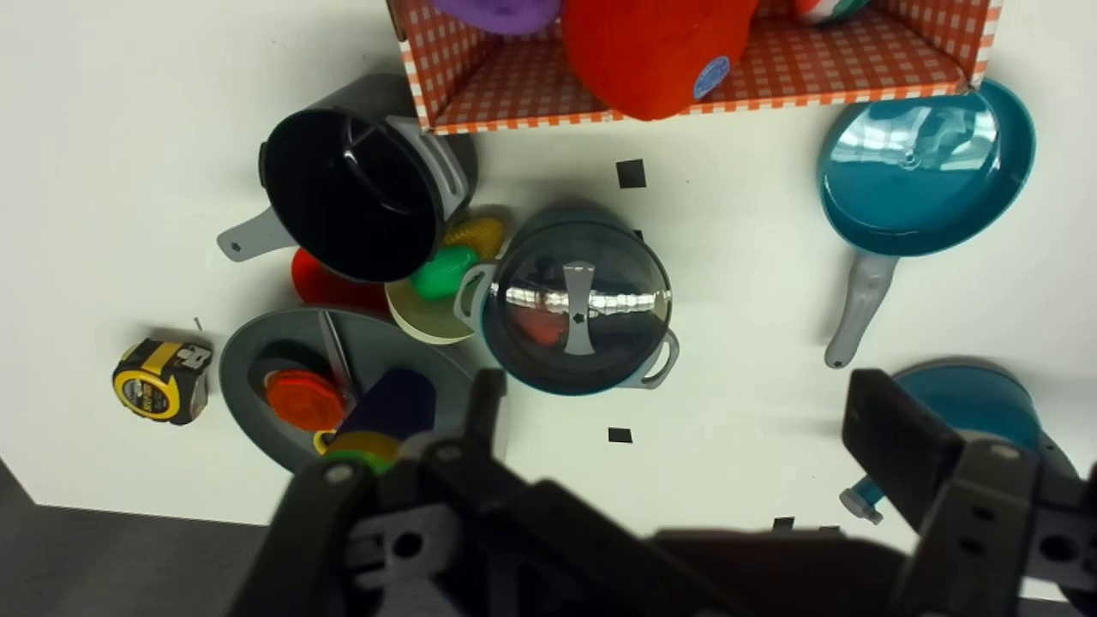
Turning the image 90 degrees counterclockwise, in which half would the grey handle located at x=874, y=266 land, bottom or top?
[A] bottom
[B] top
B
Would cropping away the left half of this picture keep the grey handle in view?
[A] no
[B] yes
B
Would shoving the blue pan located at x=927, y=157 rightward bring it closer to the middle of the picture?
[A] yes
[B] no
B
